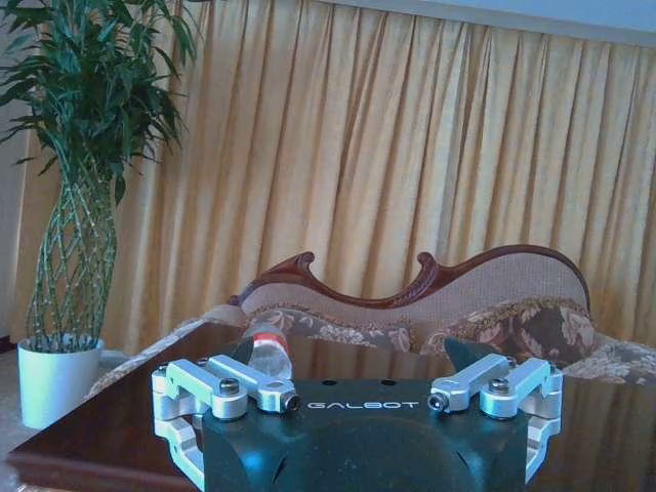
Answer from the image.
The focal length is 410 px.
Between the surface at 38,394 and the surface at 278,123, what's closest to the camera?

The surface at 38,394

In this image, is the surface at 614,235 over 1 m away from the camera?

Yes

distance camera the surface at 92,117

Roughly 1.67 m

Is the surface at 390,39 less than 5 m out from the lens?

Yes

How far does the surface at 193,213 lie from the point of view of this shot?

Roughly 2.43 m

